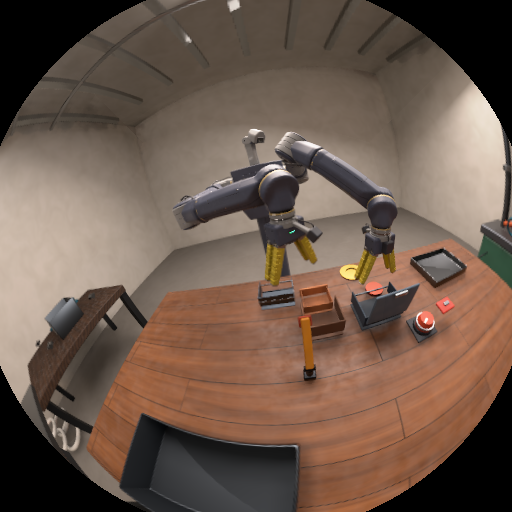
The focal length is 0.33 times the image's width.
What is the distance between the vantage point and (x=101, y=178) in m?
2.134

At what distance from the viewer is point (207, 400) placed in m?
0.330

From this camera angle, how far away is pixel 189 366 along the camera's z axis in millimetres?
442

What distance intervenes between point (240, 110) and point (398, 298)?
423.6cm

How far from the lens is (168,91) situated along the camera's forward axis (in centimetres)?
204.8

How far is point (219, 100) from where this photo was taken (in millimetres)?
2633

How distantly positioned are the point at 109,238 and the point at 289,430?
376.0cm

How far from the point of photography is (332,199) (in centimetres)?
360.8

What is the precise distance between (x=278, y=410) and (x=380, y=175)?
487.2cm

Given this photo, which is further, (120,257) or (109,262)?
(120,257)

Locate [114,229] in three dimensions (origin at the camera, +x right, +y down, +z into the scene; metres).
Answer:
(-2.902, -0.543, 2.555)

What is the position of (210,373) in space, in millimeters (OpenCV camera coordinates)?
(-139, 359, 413)

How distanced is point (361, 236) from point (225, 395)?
10.090 feet

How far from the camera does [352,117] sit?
253.3cm

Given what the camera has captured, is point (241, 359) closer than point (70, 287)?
Yes

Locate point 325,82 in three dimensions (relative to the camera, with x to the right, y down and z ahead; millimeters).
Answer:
(1630, -4070, 2159)

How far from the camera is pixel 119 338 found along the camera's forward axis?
1.678 m

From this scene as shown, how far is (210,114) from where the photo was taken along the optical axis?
9.252 feet

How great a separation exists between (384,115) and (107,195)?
6775 mm

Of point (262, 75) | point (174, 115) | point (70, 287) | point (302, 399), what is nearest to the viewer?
point (302, 399)

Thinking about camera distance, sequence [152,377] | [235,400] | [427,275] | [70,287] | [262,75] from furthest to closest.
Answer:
[262,75] → [70,287] → [427,275] → [152,377] → [235,400]

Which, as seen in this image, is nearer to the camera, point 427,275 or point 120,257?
point 427,275

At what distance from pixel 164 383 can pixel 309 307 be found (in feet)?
1.815
